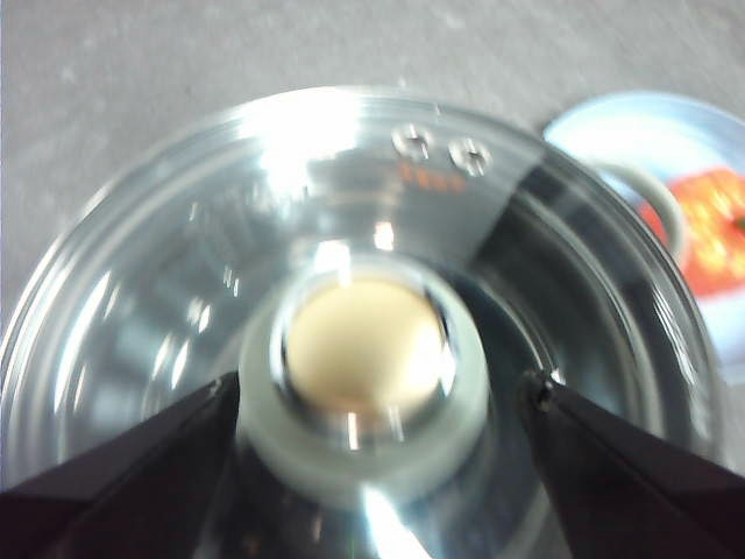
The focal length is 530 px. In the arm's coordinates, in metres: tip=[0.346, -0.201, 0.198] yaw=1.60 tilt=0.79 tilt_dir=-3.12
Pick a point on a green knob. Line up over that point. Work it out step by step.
Green knob: at (367, 361)
Going straight down, the gripper lands at: (381, 387)
Error right in the picture ≈ -0.004 m
Error up in the picture ≈ 0.004 m
Picture right, in the arm's axes = (cos(yaw), sin(yaw)) = (cos(1.60), sin(1.60)) = (-0.029, 1.000)
Picture up, in the arm's axes = (-sin(yaw), cos(yaw)) = (-1.000, -0.029)
Move = error right × picture right + error up × picture up = -0.004 × (-0.029, 1.000) + 0.004 × (-1.000, -0.029) = (-0.004, -0.004) m
New position = tip + move = (0.346, -0.201) + (-0.004, -0.004) = (0.342, -0.205) m
Length of the move = √((-0.004)² + (-0.004)²) = 0.006 m
Lined up before the move (within 0.02 m)? 0.006 < 0.02, so yes
